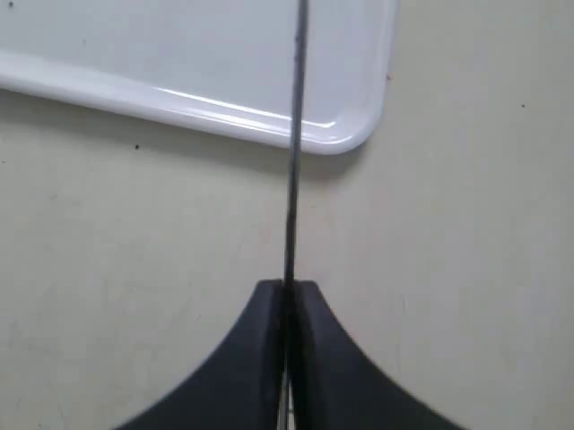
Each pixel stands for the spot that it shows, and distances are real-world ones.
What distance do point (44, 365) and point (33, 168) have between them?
8.7cm

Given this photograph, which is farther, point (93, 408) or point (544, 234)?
point (544, 234)

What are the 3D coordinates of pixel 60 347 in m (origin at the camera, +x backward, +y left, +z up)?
(-0.198, 0.100, -0.068)

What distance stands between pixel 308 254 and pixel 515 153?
5.41 inches

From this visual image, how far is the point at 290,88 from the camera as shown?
9.10 inches

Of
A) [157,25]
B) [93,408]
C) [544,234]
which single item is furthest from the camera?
[544,234]

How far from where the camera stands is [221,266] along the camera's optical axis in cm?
21.6

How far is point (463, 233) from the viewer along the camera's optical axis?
0.247 meters

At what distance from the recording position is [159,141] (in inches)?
8.49

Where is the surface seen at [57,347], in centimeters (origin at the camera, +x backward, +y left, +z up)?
(-19.8, 10.1, -6.7)

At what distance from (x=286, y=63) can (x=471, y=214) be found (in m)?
0.132

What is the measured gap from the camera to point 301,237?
0.227 m

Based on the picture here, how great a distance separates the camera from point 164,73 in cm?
21.8

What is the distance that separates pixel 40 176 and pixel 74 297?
0.057m

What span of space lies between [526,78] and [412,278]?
14.0cm

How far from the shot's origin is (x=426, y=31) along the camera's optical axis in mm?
254

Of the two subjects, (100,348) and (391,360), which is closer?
(100,348)

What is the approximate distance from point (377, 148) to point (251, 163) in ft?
0.229

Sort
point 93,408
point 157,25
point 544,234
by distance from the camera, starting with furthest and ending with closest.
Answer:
point 544,234 → point 157,25 → point 93,408

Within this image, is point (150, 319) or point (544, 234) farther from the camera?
point (544, 234)

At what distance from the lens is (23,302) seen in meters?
0.196

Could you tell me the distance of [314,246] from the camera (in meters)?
0.228

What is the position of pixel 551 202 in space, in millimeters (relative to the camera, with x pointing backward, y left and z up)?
(-262, -156, -5)
